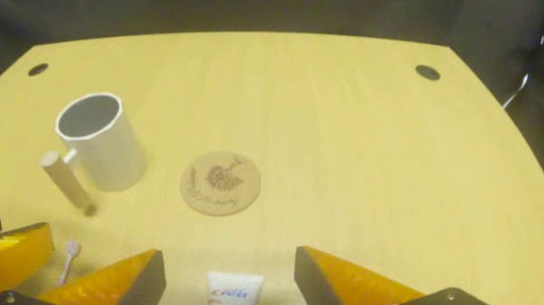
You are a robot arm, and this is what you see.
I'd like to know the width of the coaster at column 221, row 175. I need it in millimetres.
Maybe 89 millimetres.
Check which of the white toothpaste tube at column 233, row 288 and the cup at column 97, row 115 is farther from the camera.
The cup, I'd say.
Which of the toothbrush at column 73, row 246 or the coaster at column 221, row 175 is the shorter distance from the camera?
Closer: the toothbrush
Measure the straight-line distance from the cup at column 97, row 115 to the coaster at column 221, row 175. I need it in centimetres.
Roughly 16.2 centimetres in a straight line.
